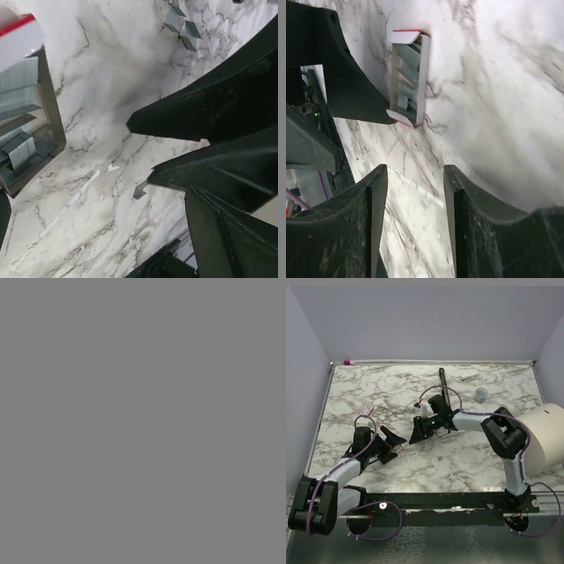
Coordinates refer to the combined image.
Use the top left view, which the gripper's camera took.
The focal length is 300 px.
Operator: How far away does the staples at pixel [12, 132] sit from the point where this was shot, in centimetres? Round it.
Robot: approx. 13 centimetres
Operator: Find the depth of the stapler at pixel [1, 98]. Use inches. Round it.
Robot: approx. 5 inches
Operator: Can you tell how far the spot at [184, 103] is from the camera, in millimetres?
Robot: approx. 200 millimetres
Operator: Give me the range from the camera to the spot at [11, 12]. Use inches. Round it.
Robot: approx. 4 inches
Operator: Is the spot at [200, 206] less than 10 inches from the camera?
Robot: yes
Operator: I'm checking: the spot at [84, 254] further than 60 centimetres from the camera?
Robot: no
